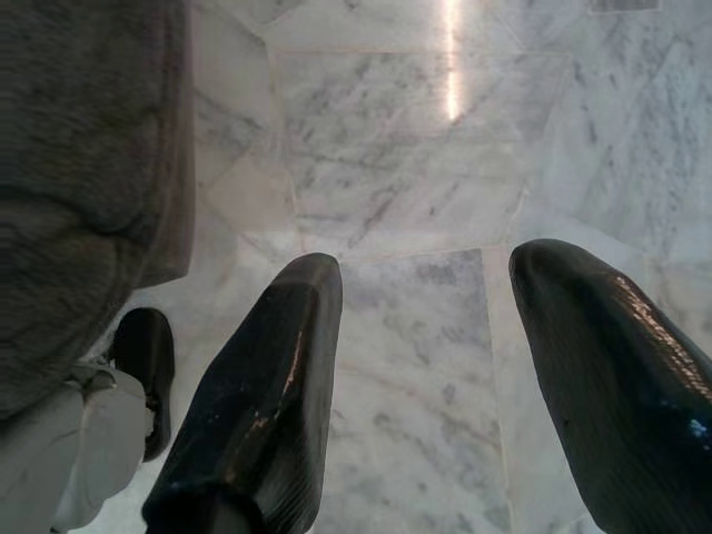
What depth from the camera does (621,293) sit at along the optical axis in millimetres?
70

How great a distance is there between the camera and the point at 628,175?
804mm

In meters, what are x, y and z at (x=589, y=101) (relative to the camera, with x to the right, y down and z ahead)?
(0.407, -0.275, 0.778)

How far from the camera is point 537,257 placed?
93 mm

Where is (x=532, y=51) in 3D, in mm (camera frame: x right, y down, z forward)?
(294, -346, 744)

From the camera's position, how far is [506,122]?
0.72 metres

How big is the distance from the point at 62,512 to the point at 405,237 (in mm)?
513

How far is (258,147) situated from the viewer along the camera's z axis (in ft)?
2.05

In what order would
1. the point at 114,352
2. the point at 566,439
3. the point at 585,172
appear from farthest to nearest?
the point at 585,172, the point at 114,352, the point at 566,439

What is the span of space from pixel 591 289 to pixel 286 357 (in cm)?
5.0

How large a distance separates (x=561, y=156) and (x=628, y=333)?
0.78 m

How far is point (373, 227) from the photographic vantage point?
661 mm

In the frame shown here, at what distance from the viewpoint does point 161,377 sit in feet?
1.93

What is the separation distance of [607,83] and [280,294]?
0.91 meters

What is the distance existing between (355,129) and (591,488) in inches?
24.92

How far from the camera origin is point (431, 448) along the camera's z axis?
26.39 inches

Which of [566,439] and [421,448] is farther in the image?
[421,448]

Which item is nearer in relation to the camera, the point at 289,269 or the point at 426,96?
the point at 289,269

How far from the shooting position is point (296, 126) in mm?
638

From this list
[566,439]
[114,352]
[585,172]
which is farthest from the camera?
[585,172]

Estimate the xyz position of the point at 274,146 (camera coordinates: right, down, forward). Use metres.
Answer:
(-0.115, -0.160, 0.631)

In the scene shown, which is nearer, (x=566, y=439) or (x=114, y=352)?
(x=566, y=439)

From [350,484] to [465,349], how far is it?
0.850 ft
